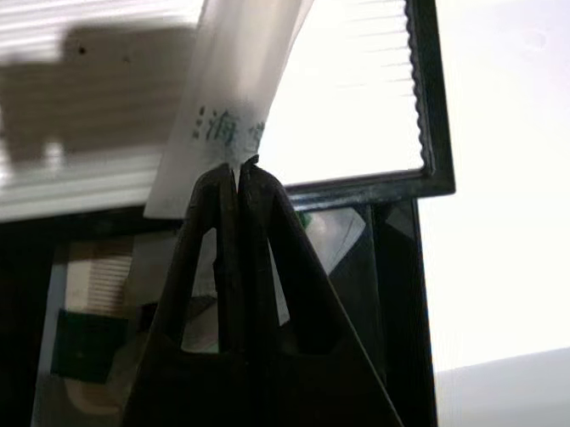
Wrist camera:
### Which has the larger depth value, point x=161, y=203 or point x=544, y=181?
point x=544, y=181

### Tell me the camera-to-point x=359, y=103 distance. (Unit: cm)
19.0

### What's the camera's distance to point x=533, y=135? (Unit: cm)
41.9

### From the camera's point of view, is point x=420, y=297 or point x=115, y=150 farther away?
point x=420, y=297

